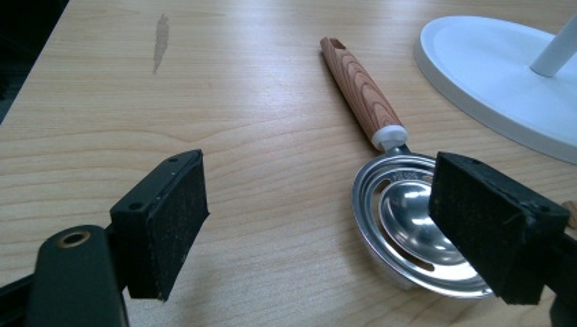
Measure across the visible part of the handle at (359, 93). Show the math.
Physical size: about 2.0 cm
Edge pixels: (347, 101), (375, 84)
Apparent size = sqrt((375 - 347)^2 + (101 - 84)^2) = 33 px
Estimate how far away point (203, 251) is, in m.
0.12
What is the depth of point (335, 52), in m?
0.21
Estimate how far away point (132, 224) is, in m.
0.06
